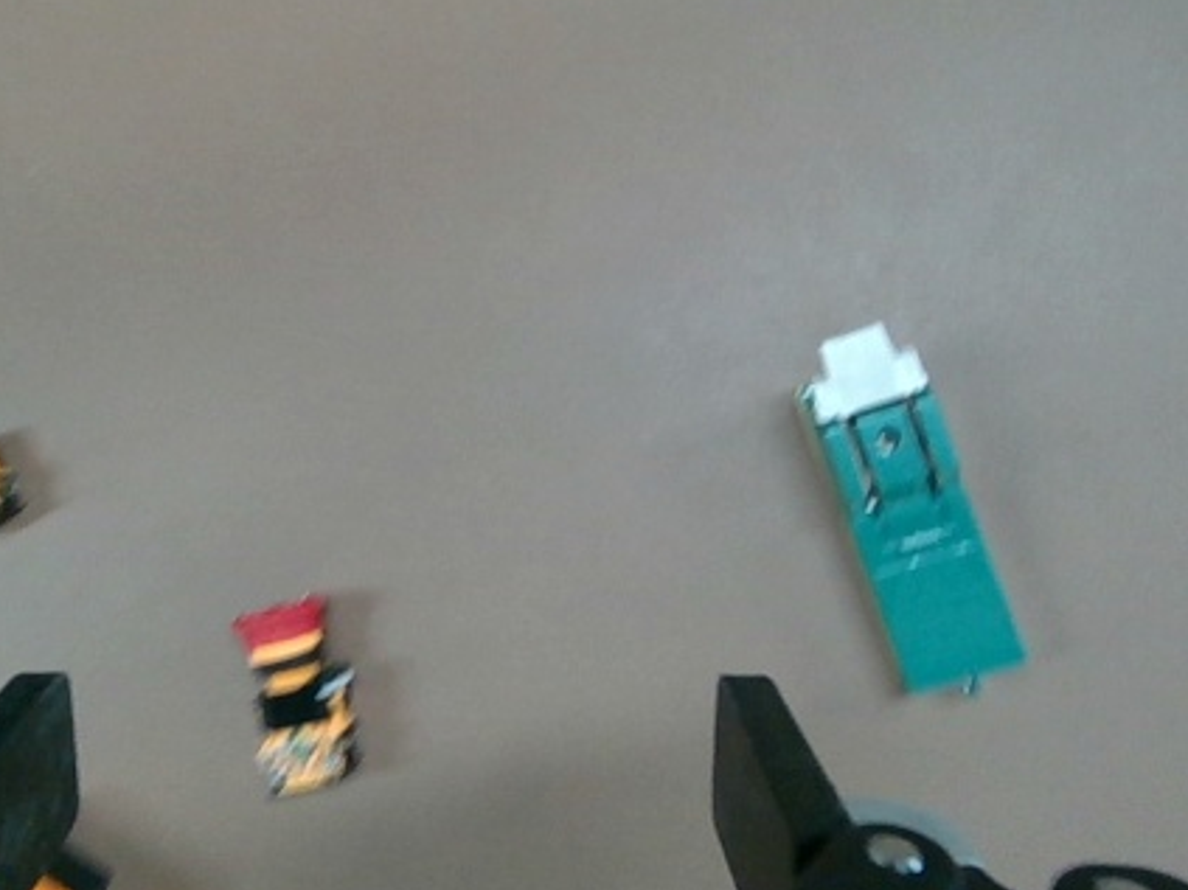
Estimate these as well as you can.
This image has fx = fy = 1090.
Measure the switch near [919, 509] for me, longest side. A rough figure will do.
Roughly 0.13 metres.

The switch near [919, 509] width? A rough figure will do.
Roughly 0.04 metres.

